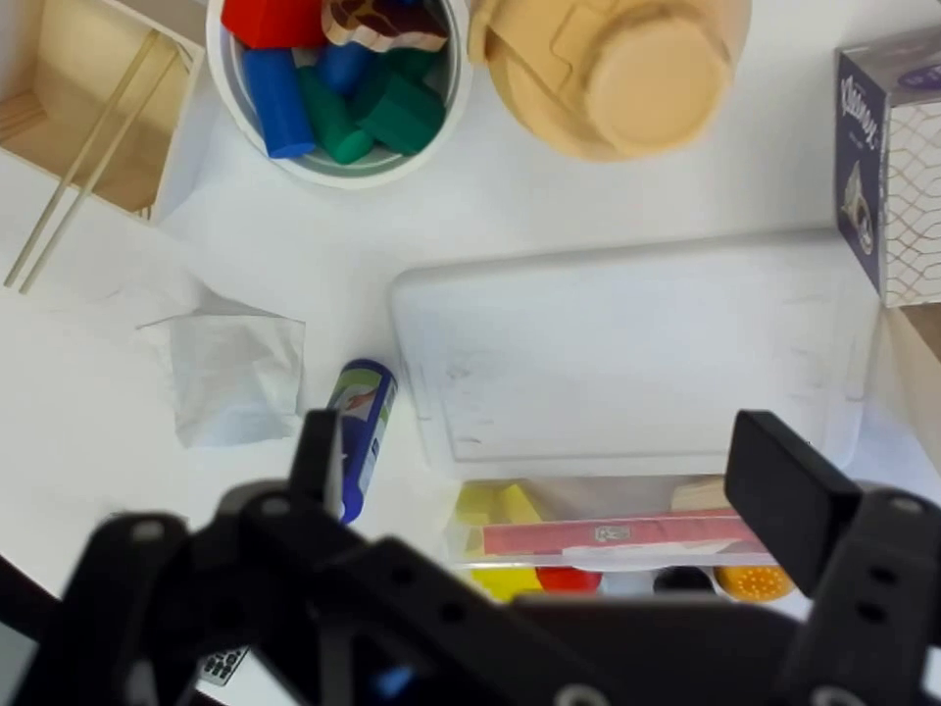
In the real world, the longest dimension of the plastic lid at 627,364 is about 32.5cm.
The depth at the plastic lid at 627,364 is 53.5cm.
